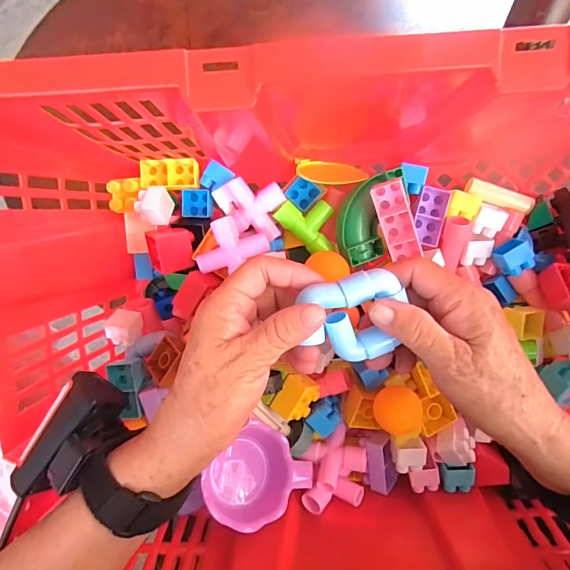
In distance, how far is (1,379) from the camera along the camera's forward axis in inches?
9.80

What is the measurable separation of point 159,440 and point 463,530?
234 mm

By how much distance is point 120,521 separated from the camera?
0.217m

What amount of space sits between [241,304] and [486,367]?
138 mm

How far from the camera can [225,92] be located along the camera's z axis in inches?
8.24

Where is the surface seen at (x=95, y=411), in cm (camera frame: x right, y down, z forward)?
(-10.9, 7.3, 23.6)

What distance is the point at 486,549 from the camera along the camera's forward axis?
283 mm

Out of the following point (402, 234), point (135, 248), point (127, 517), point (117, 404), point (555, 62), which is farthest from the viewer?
point (135, 248)

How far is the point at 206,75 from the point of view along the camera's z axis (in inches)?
8.19

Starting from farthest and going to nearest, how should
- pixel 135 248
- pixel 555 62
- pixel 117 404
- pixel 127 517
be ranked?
pixel 135 248, pixel 117 404, pixel 127 517, pixel 555 62

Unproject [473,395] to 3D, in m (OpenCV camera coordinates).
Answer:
(0.101, 0.059, 0.219)

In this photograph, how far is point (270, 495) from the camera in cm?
31.7

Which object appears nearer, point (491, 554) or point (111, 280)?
point (491, 554)

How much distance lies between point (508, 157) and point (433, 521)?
300 mm

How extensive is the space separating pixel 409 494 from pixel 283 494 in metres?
0.107

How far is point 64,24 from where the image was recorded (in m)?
0.598

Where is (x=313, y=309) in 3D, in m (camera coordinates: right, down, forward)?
(0.016, 0.014, 0.227)

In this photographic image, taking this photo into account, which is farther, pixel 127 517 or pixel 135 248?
pixel 135 248

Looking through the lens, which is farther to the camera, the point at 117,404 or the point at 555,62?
the point at 117,404

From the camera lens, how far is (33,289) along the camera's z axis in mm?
266

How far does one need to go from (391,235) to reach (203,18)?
0.484 meters

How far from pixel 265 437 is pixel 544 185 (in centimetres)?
32.1

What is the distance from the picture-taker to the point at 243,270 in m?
0.243
